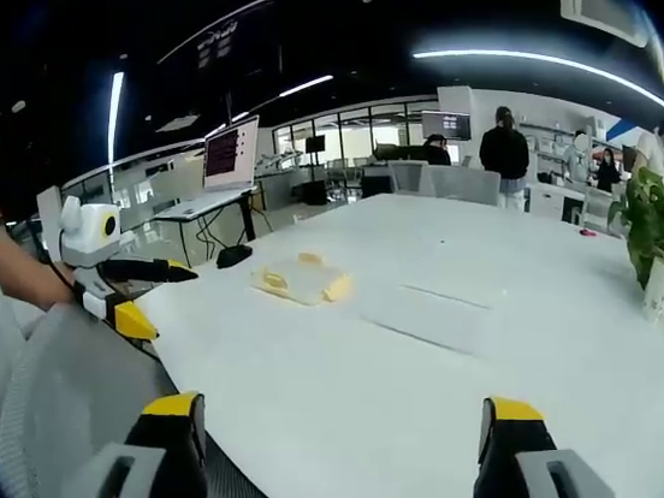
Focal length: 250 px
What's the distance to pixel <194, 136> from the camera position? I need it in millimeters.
It's roughly 4795 millimetres from the lens.
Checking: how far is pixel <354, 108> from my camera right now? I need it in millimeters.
That's 5226 millimetres.
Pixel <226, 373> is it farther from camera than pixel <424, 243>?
No.
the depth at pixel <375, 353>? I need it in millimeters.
270 millimetres.
